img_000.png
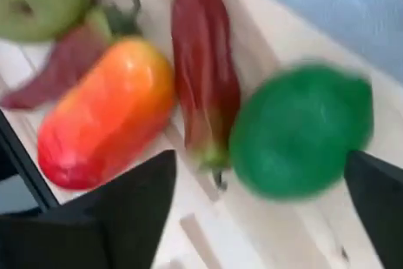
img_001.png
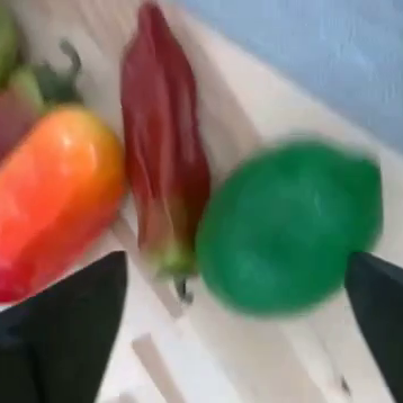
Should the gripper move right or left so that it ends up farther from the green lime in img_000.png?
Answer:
left
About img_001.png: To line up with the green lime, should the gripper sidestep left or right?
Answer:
right
